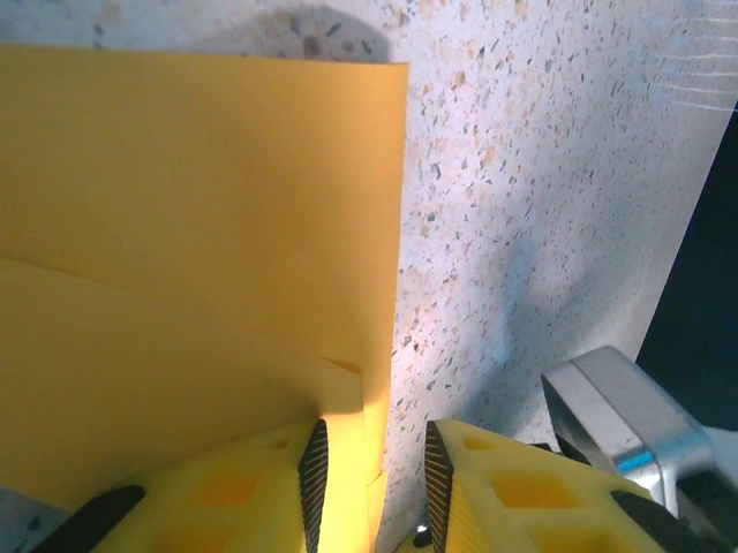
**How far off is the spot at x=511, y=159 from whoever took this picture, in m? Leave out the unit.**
0.123

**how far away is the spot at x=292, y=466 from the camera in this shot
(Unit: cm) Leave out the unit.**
6.8

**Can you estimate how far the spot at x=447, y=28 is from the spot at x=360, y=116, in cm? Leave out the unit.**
3.0

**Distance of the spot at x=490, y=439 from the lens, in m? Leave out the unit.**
0.077

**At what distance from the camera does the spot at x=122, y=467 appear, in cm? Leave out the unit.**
6.4

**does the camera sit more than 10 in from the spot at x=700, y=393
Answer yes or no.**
Yes.

